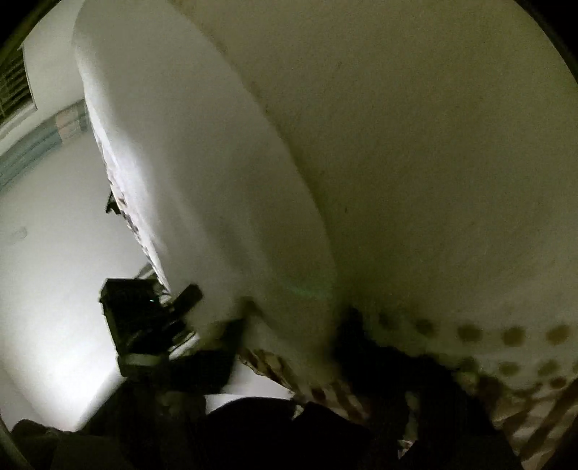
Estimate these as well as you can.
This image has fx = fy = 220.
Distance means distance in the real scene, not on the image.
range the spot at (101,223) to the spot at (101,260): 28.6 cm
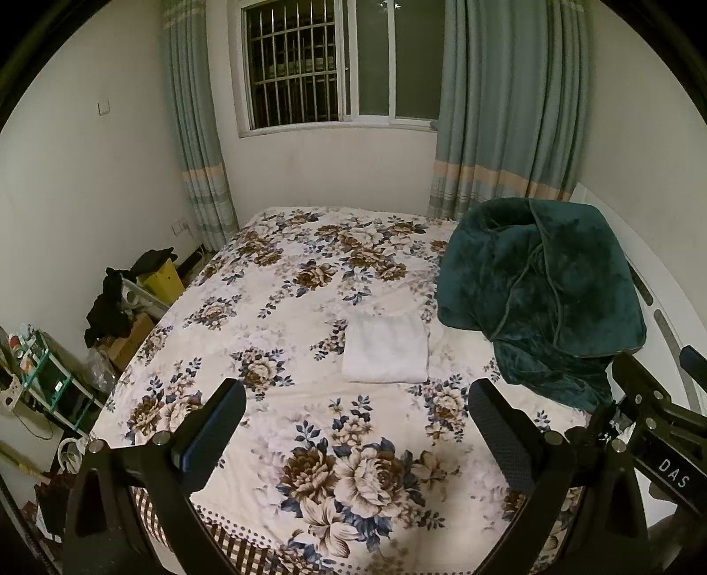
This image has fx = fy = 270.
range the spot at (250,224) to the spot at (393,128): 91.8 cm
